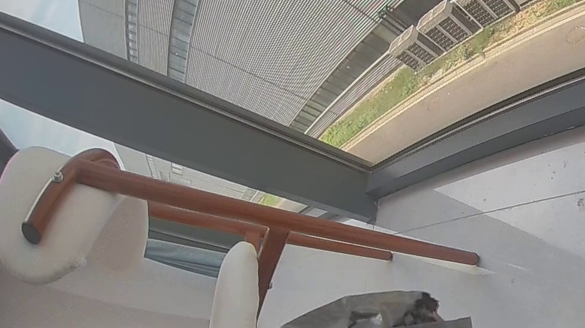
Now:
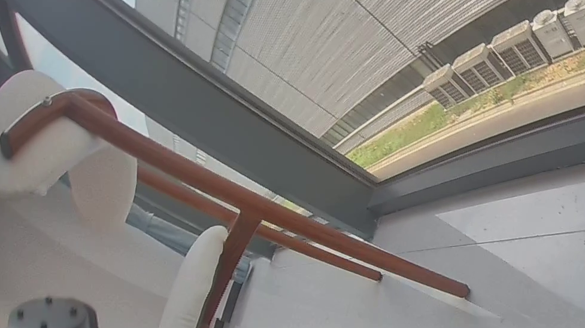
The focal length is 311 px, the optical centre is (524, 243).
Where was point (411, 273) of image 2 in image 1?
[421, 250]
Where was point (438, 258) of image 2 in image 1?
[444, 231]
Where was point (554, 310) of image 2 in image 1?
[558, 267]
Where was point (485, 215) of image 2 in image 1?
[482, 187]
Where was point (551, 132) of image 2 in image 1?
[535, 103]
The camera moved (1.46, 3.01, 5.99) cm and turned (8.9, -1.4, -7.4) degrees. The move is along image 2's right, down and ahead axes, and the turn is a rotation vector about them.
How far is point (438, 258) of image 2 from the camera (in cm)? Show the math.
In image 1: (444, 231)
Lens distortion: small
Without the rotation = (444, 231) rotated by (-8.9, 1.4, 7.4) degrees = (451, 270)
Shift in x = 451 - 438 = 13 px
Pixels from centre = 451 - 524 = -73 px
Depth = (focal length * move right - pixels from centre * move ahead) / shift = (311 * 1.46 - (-73) * 5.99) / 13 = (454.06 - (-437.27)) / 13 = 891.33 / 13 = 68.6 cm
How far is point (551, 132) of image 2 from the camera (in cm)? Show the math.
In image 1: (535, 103)
Lens distortion: too large to triangulate
Depth by eye ~ 57.6 cm
